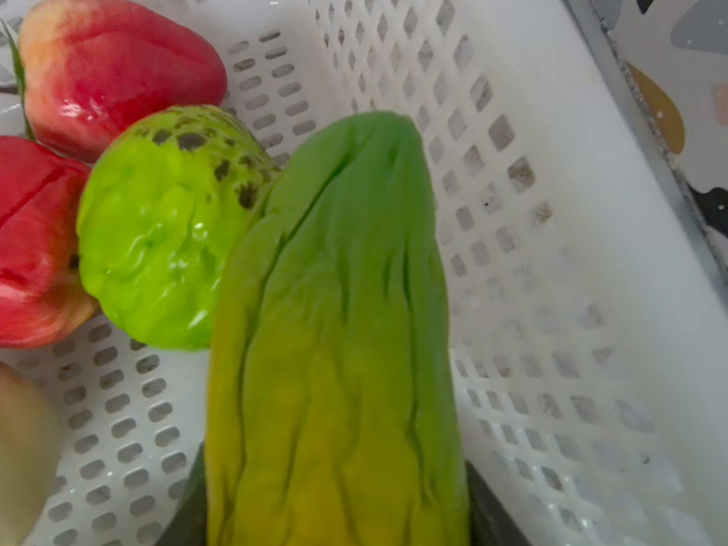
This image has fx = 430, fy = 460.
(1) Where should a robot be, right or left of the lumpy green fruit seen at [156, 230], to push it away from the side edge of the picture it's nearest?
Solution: left
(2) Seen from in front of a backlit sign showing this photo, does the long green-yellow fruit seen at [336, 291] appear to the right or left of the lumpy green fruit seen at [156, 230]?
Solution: right
